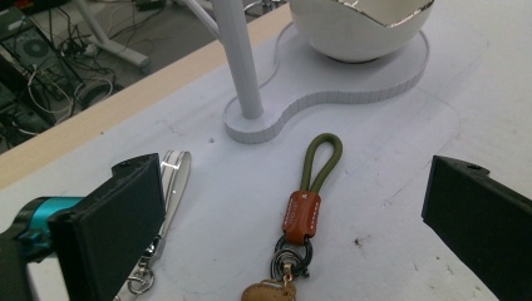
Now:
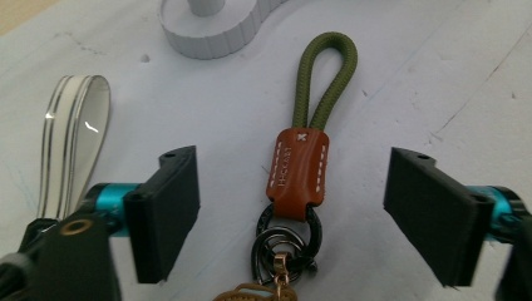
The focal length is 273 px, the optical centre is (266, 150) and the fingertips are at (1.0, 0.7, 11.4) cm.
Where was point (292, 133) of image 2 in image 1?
[299, 193]
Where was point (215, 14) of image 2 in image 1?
[257, 118]
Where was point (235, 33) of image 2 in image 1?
[268, 130]
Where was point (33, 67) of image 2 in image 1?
[142, 141]
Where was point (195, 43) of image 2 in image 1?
[244, 135]
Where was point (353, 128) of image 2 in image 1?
[337, 193]
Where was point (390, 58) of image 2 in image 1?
[364, 151]
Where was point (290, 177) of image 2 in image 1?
[296, 219]
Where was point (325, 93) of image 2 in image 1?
[321, 170]
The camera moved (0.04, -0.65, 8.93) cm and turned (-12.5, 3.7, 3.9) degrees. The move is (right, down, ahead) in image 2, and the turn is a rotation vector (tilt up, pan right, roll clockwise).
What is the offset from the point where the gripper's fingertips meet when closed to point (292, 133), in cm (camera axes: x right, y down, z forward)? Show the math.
Match in image 1: (299, 193)
Lens distortion: small, but the point shifts too little to triangulate reliably
Depth: about 12.2 cm
Right of the camera = (x - centre x) * depth / focal length = (292 - 266) * 12.2 / 273 = 1.2 cm
Down from the camera = (y - centre y) * depth / focal length = (133 - 150) * 12.2 / 273 = -0.8 cm
Offset = (right, down, depth) - fingertips = (1.2, -0.8, 12.2) - (1.0, 0.7, 11.4) = (0.2, -1.5, 0.8) cm
Would closing now pinch that exact spot? maybe
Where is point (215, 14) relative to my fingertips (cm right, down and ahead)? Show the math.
Match in image 1: (257, 118)
Lens distortion: small
Corrected for the turn = (257, 118) rotated by (12.5, -3.7, -3.9) degrees = (234, 56)
Shift in y = 56 - 14 = 42 px
Pixels from centre = 56 - 150 = -94 px
Depth = (focal length * move down - pixels from centre * move ahead) / shift = (273 * (-0.65) - (-94) * 8.93) / 42 = (-177.45 - (-839.42)) / 42 = 661.97 / 42 = 15.8 cm
Right of the camera = (x - centre x) * depth / focal length = (215 - 266) * 15.8 / 273 = -3.0 cm
Down from the camera = (y - centre y) * depth / focal length = (14 - 150) * 15.8 / 273 = -7.9 cm
Offset = (right, down, depth) - fingertips = (-3.0, -7.9, 15.8) - (1.0, 0.7, 11.4) = (-4.0, -8.6, 4.4) cm
Would closing now pinch that exact spot? no
